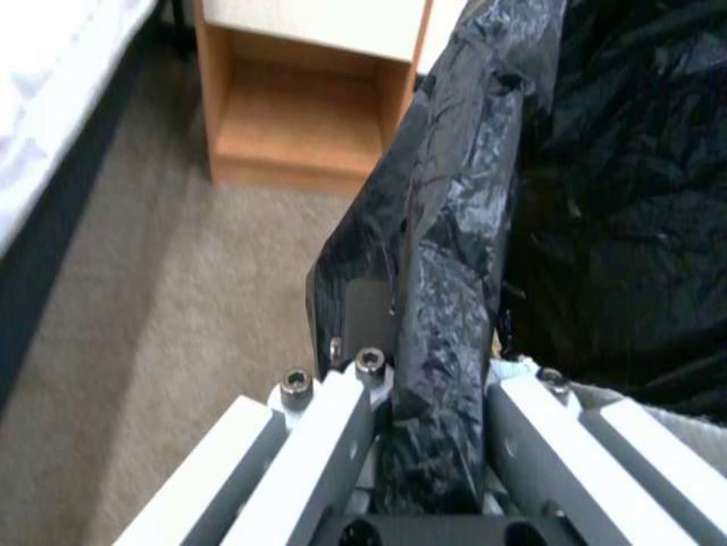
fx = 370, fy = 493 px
camera-to-wooden nightstand at (304, 130) distance - 837 mm
Euclidean distance the spot at (24, 279) to the spot at (142, 235) - 351 mm
the wooden nightstand at (304, 130)–the spot at (95, 421) distance - 569 mm
